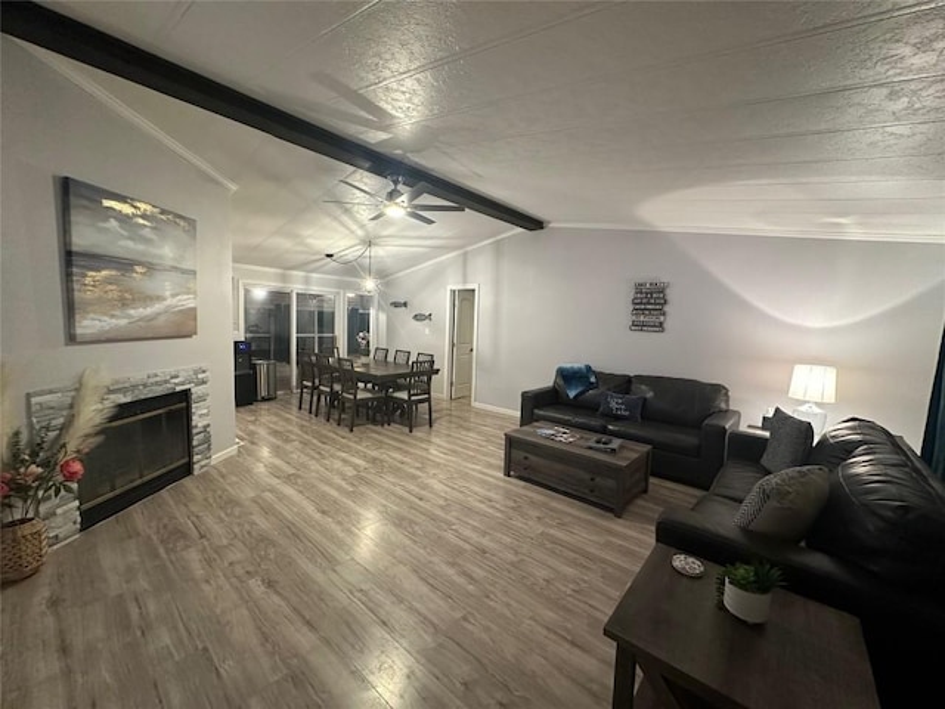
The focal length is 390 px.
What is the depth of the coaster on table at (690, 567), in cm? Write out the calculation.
Edge pixels: (670, 560), (704, 571)
True span ≈ 14.5 cm
Span in pixels = √((704 − 670)² + (571 − 560)²) = 36 px
Distance from the camera = focal length × true span / span in pixels = 390 × 14.5 / 36 = 157.1 cm
